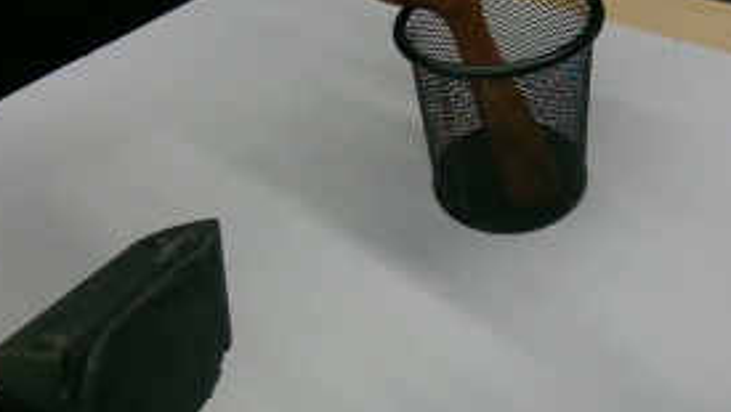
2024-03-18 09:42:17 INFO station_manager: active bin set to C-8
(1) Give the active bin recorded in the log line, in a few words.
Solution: Bin C-8
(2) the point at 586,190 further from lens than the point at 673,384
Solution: Yep.
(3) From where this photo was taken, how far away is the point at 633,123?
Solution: 31.6 cm.
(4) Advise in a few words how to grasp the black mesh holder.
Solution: Grip the rim gently, keeping it upright.
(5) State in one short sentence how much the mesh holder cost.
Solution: The photo can't show what the mesh holder cost.
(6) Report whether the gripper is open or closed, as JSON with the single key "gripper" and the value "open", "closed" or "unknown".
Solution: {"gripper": "unknown"}
